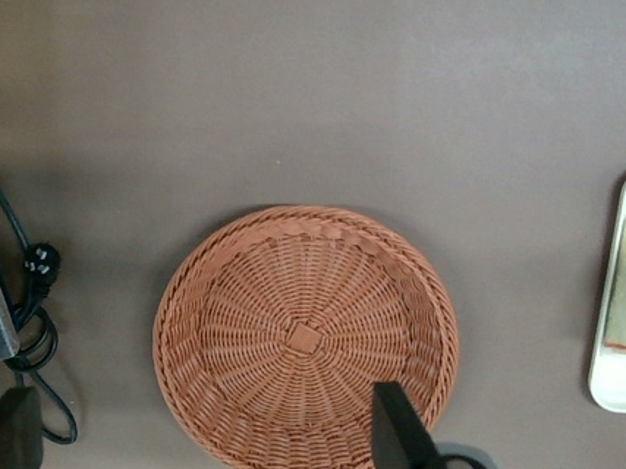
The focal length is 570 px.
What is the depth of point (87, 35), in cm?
54.6
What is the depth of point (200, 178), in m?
0.570
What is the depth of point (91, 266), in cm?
59.3
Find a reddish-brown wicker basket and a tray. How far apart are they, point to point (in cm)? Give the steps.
Reddish-brown wicker basket: pixel (299, 307), depth ≈ 57.8 cm
Tray: pixel (625, 381), depth ≈ 59.4 cm
Gap across the image ≈ 35.3 cm
Depth gap = 59.4 − 57.8 = 1.6 cm
Straight-line distance = √(gap across the image² + depth gap²) = √(35.3² + 1.6²) = 35.3 cm
